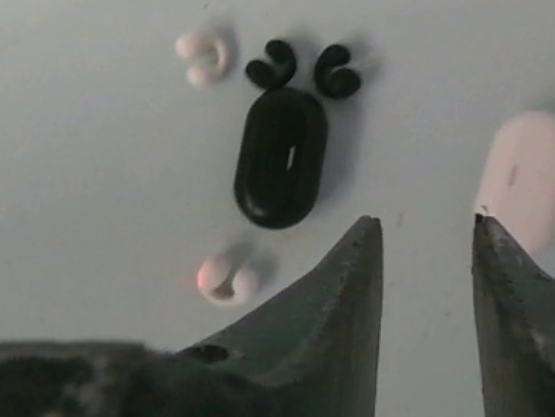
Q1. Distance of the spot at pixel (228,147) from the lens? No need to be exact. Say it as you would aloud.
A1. Thirty-four centimetres.

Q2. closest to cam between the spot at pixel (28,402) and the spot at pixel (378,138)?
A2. The spot at pixel (28,402).

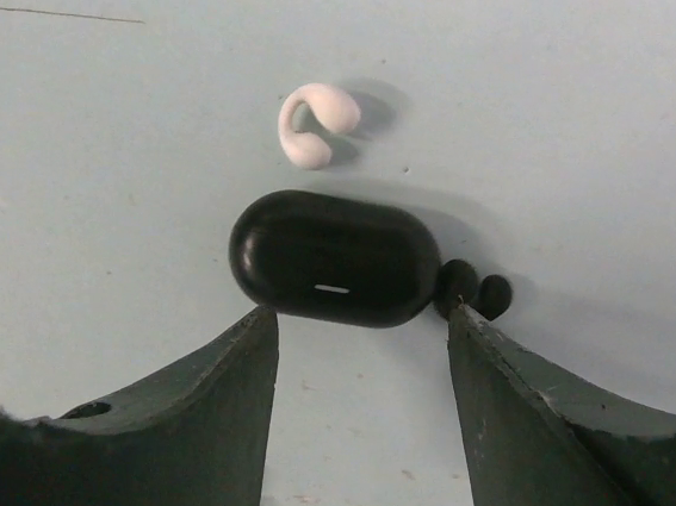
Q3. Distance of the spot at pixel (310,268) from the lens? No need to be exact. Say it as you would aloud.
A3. Sixteen centimetres.

